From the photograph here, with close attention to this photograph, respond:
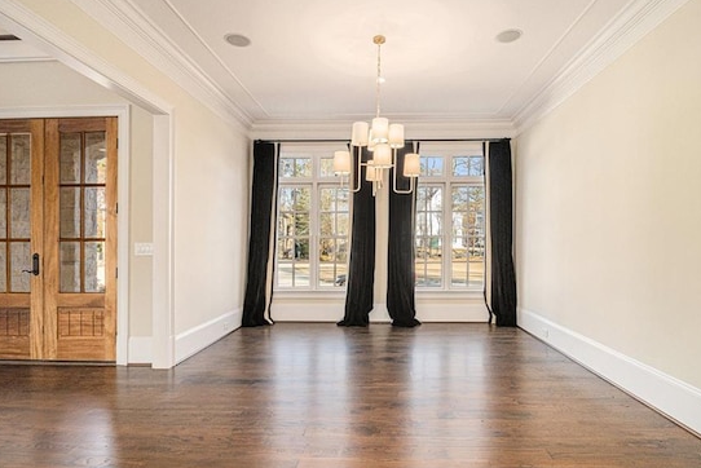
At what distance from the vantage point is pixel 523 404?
3011mm

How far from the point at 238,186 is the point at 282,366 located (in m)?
2.92

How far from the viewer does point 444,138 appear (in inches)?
235

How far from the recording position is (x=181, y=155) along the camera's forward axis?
13.9 ft

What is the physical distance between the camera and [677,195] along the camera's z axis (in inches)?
104

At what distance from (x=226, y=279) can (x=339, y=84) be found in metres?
2.95

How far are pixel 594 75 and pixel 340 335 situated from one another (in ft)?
13.4

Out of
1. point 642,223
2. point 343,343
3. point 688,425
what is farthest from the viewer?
point 343,343

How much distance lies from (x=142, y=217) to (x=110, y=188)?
457 millimetres

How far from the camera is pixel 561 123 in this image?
14.4 ft

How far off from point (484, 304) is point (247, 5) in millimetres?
4939

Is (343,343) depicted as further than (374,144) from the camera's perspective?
Yes

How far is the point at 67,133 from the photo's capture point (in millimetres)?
4176

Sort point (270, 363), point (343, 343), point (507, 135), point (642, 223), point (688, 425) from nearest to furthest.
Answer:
point (688, 425), point (642, 223), point (270, 363), point (343, 343), point (507, 135)

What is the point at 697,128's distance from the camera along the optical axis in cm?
248

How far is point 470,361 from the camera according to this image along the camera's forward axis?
4.10 meters

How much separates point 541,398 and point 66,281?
4509 millimetres

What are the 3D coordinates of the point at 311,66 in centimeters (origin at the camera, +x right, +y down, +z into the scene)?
(-40, -172, 415)

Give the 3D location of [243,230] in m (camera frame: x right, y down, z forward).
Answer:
(-1.61, -0.05, 6.19)

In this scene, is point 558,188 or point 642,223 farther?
point 558,188

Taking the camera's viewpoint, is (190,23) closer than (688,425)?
No

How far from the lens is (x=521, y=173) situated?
225 inches

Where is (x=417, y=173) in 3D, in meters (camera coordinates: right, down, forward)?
(0.70, -0.63, 4.16)
